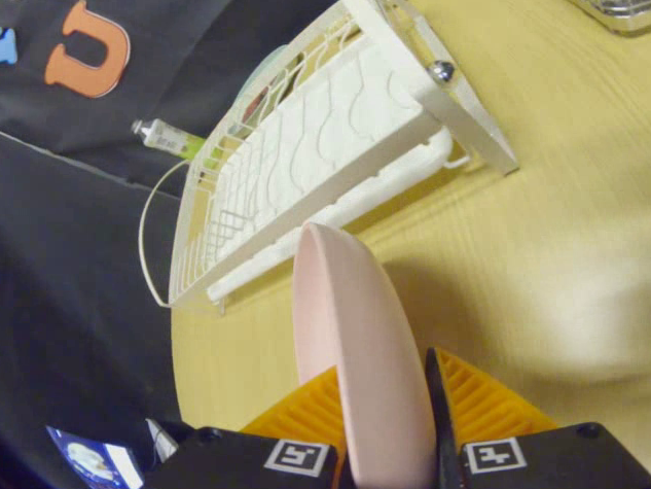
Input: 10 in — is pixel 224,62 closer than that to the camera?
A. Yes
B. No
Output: B
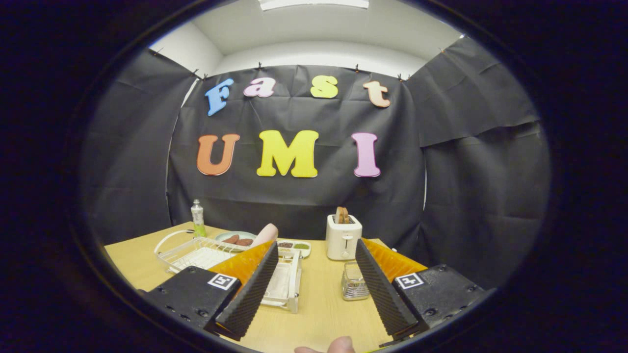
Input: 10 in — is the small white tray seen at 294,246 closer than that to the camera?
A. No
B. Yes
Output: A
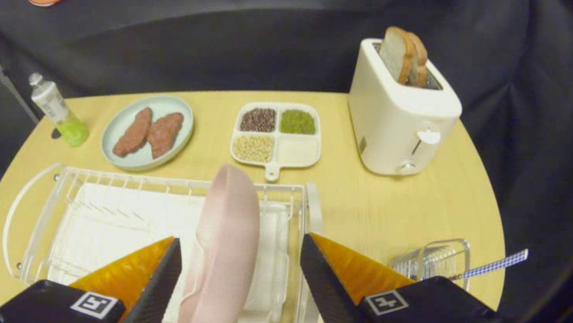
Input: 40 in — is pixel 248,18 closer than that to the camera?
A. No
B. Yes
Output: B
